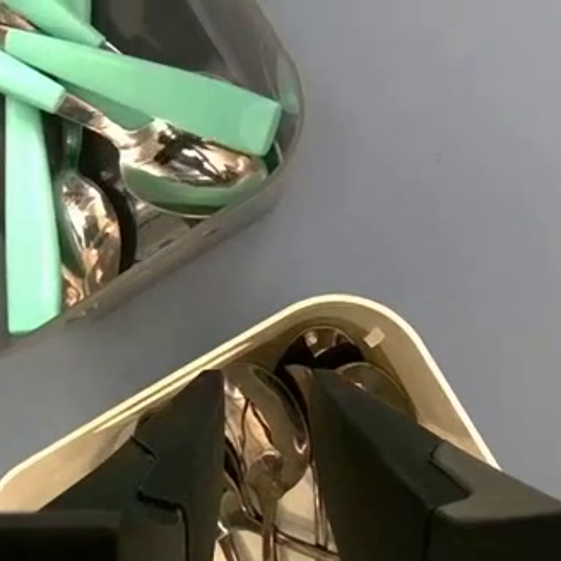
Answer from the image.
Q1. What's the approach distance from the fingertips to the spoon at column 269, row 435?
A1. About 69 millimetres.

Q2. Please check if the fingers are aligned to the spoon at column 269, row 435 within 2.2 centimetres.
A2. No.

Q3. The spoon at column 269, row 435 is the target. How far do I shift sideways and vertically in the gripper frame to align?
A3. Right by 3 millimetres / down by 53 millimetres.

